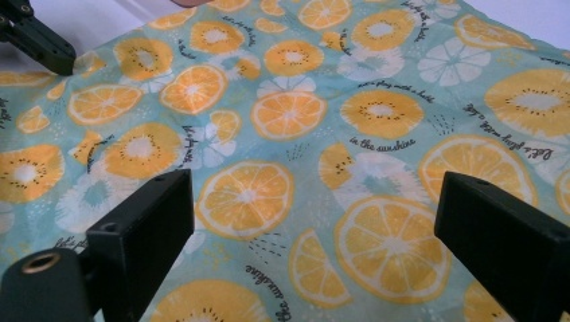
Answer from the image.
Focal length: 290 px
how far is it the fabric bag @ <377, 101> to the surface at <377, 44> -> About 6.8 cm apart.
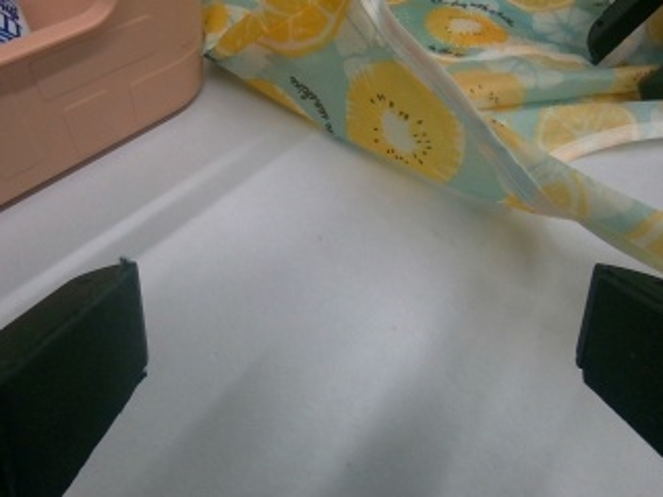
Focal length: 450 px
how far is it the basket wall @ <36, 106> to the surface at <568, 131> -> About 21.1 cm apart.
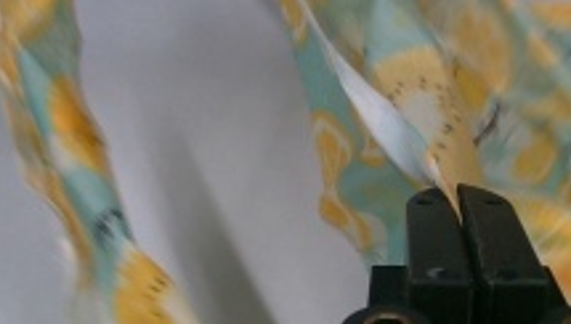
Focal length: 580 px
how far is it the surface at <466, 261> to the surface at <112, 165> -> About 22.8 cm apart.
